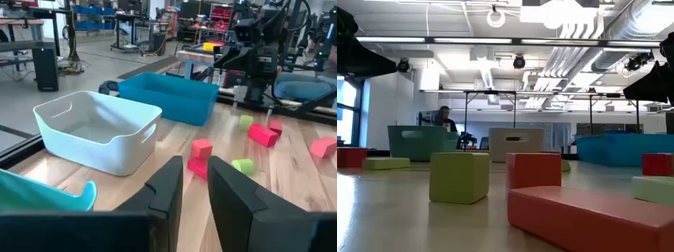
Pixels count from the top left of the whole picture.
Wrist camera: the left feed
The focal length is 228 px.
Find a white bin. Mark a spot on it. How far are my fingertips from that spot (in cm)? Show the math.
Where the fingertips would meet: at (198, 167), depth ≈ 11.0 cm
White bin: at (97, 130), depth ≈ 49.0 cm
Forward = object depth − fingertip depth = 49.0 − 11.0 = 38.0 cm
Right of the fingertips ≈ -18.2 cm
Down from the fingertips ≈ -1.4 cm
Straight-line distance = √(forward² + right² + down²) = √(38.0² + (-18.2)² + (-1.4)²) = 42.2 cm
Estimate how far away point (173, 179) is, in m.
0.079
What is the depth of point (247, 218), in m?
0.060
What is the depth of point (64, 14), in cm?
386.0
